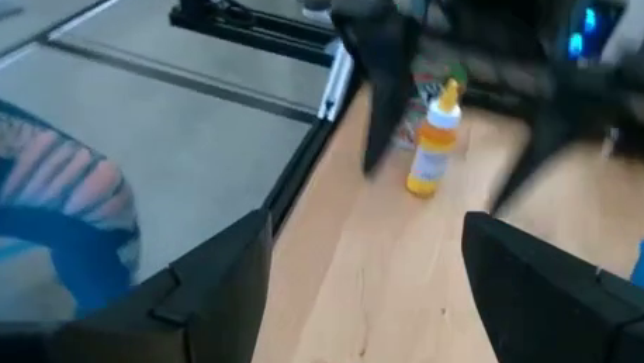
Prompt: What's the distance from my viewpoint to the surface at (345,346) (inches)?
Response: about 13.2 inches

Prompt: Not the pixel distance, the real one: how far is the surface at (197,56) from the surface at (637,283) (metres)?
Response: about 2.103 metres

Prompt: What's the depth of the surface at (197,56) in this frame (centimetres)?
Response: about 216.0 centimetres

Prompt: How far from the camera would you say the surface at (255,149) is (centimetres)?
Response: about 172.7 centimetres

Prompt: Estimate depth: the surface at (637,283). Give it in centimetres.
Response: about 35.2 centimetres

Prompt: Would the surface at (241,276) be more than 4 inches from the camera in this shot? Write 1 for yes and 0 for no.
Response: 0

